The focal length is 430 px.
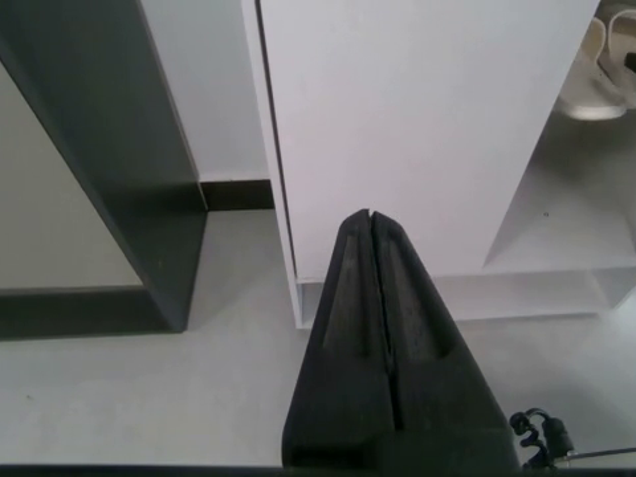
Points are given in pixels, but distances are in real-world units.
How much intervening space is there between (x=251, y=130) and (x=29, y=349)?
0.519 m

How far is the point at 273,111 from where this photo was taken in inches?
16.05

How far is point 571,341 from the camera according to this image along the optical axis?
69.2 cm

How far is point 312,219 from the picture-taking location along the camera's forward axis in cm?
51.9

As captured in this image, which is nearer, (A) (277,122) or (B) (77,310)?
(A) (277,122)

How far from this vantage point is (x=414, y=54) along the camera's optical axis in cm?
36.5

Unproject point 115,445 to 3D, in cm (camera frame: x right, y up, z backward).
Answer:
(-28.9, -29.8, -62.5)

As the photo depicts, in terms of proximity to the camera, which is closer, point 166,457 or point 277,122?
point 277,122

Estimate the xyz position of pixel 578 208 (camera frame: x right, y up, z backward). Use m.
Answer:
(0.408, 0.047, -0.658)

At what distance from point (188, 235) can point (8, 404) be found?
14.65 inches

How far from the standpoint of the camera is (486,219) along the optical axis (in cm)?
52.5

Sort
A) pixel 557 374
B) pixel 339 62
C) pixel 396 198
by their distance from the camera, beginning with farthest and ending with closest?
pixel 557 374 → pixel 396 198 → pixel 339 62

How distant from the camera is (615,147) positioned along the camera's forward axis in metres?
0.662

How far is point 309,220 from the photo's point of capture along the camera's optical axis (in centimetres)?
52.1

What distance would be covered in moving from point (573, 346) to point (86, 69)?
785 mm

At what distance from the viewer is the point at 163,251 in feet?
2.164

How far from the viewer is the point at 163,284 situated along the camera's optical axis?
65.1 cm

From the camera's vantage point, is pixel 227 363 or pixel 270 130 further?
pixel 227 363

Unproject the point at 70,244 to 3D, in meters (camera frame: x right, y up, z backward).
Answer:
(-0.303, -0.007, -0.541)

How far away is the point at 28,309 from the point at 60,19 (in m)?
0.523

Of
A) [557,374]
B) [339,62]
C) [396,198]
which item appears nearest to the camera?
[339,62]

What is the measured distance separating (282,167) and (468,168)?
20.0cm

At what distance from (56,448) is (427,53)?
70.6cm
